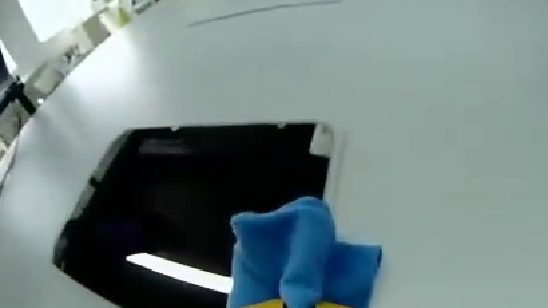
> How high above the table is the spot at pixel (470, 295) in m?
0.000
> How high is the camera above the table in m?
0.142
